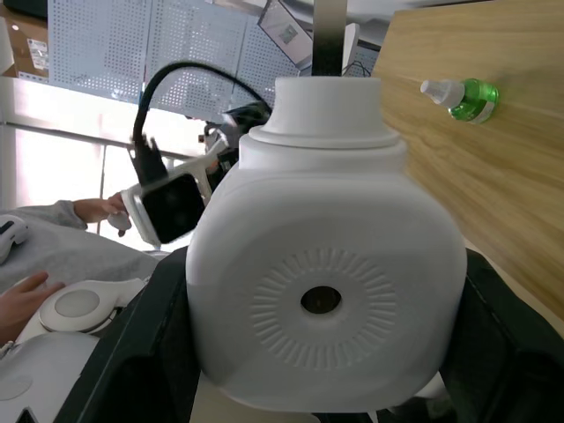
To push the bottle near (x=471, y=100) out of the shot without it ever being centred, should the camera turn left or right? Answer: Left.
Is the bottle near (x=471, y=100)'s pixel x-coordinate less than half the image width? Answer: No.
